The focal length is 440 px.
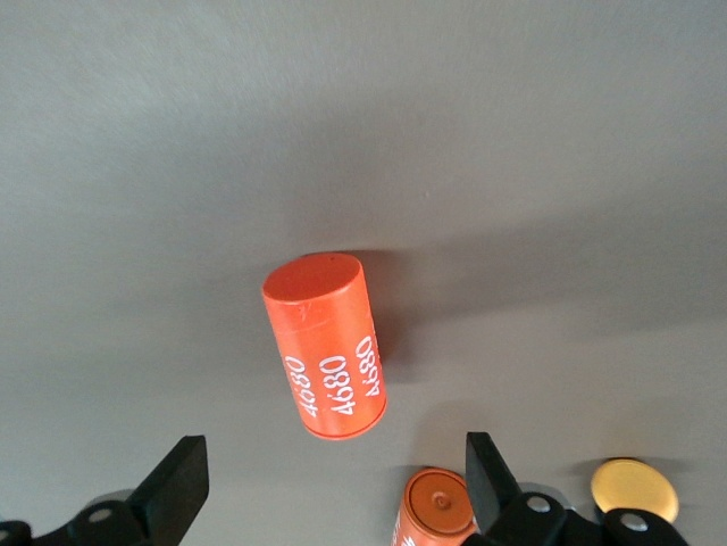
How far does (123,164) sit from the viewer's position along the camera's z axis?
21.1 centimetres

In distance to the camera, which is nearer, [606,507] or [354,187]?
[354,187]

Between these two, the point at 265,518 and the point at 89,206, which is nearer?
the point at 89,206

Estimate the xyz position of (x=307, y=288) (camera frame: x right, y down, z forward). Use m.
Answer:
(-0.026, 0.005, 0.190)

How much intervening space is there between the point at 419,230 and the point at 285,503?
23.7cm

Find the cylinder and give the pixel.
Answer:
(327, 346)

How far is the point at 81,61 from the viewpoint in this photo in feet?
0.624

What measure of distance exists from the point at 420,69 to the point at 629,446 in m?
0.226

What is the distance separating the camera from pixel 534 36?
0.518 feet

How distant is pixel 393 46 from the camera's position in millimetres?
167

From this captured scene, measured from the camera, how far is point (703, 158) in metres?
0.167

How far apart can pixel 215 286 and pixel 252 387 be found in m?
0.071

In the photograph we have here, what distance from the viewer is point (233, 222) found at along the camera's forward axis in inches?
8.51

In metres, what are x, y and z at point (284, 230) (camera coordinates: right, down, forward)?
(-0.040, -0.023, 0.214)

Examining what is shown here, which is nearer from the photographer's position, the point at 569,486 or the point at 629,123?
the point at 629,123

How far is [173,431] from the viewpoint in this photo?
0.994 ft

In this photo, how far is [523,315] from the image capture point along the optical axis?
0.701 ft

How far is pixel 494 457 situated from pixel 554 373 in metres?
0.113
